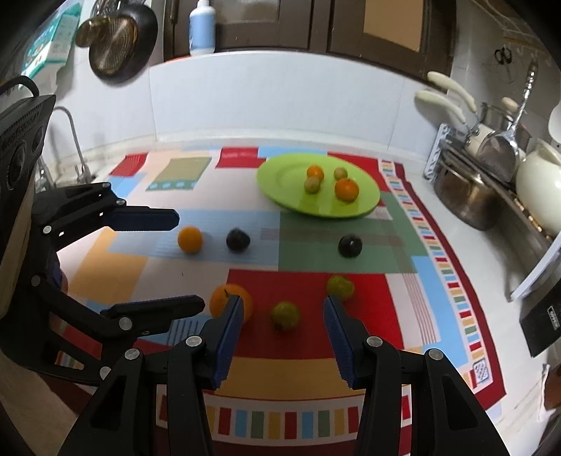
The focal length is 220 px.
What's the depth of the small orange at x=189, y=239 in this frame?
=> 23.6 cm
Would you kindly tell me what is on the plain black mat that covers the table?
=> The mat is multicoloured, not black; it holds fruit and a green plate.
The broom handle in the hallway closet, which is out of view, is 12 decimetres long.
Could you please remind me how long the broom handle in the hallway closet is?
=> 12 decimetres
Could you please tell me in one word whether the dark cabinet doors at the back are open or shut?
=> Shut
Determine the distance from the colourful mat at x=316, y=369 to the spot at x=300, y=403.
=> 3.4 cm
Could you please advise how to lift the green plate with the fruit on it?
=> Keep the plate level and lift it slowly so the round fruit doesn't roll off.
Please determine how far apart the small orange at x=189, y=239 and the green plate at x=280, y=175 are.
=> 21.7 cm
